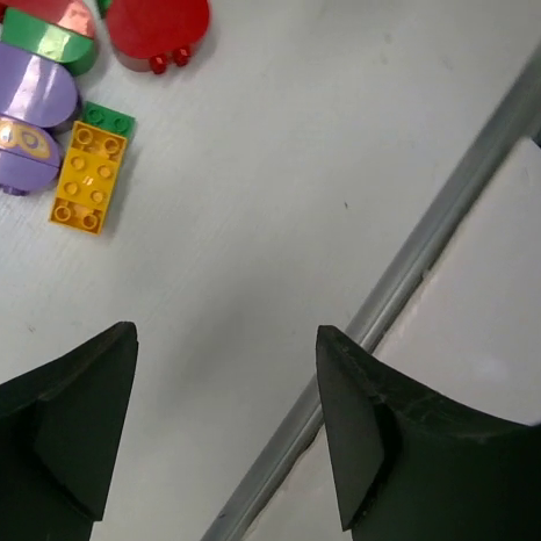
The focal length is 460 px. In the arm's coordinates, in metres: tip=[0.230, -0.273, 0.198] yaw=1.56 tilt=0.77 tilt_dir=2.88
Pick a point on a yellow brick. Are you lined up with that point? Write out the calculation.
Yellow brick: pixel (87, 178)
Spot straight below the gripper: (174, 269)
Gap right in the image ≈ -0.055 m
Gap up in the image ≈ 0.061 m
Image right, in the arm's axes = (cos(yaw), sin(yaw)) = (cos(1.56), sin(1.56)) = (0.011, 1.000)
Image up, in the arm's axes = (-sin(yaw), cos(yaw)) = (-1.000, 0.011)
Move = gap right × image right + gap up × image up = -0.055 × (0.011, 1.000) + 0.061 × (-1.000, 0.011) = (-0.062, -0.054) m
New position = tip + move = (0.230, -0.273) + (-0.062, -0.054) = (0.168, -0.327) m
Length of the move = √((-0.062)² + (-0.054)²) = 0.082 m
Lined up (within 0.02 m)? 0.082 ≥ 0.02, so no
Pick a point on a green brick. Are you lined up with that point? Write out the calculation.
Green brick: pixel (108, 117)
Spot straight below the gripper: (174, 269)
Gap right in the image ≈ -0.042 m
Gap up in the image ≈ 0.102 m
Image right, in the arm's axes = (cos(yaw), sin(yaw)) = (cos(1.56), sin(1.56)) = (0.011, 1.000)
Image up, in the arm's axes = (-sin(yaw), cos(yaw)) = (-1.000, 0.011)
Move = gap right × image right + gap up × image up = -0.042 × (0.011, 1.000) + 0.102 × (-1.000, 0.011) = (-0.102, -0.041) m
New position = tip + move = (0.230, -0.273) + (-0.102, -0.041) = (0.128, -0.314) m
Length of the move = √((-0.102)² + (-0.041)²) = 0.110 m
Lined up (within 0.02 m)? 0.110 ≥ 0.02, so no
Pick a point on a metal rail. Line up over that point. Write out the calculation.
Metal rail: pixel (435, 255)
Spot straight below the gripper: (174, 269)
Gap right in the image ≈ 0.213 m
Gap up in the image ≈ 0.007 m
Image right, in the arm's axes = (cos(yaw), sin(yaw)) = (cos(1.56), sin(1.56)) = (0.011, 1.000)
Image up, in the arm's axes = (-sin(yaw), cos(yaw)) = (-1.000, 0.011)
Move = gap right × image right + gap up × image up = 0.213 × (0.011, 1.000) + 0.007 × (-1.000, 0.011) = (-0.005, 0.213) m
New position = tip + move = (0.230, -0.273) + (-0.005, 0.213) = (0.225, -0.060) m
Length of the move = √((-0.005)² + 0.213²) = 0.213 m
Lined up before moving (within 0.02 m)? 0.213 ≥ 0.02, so no
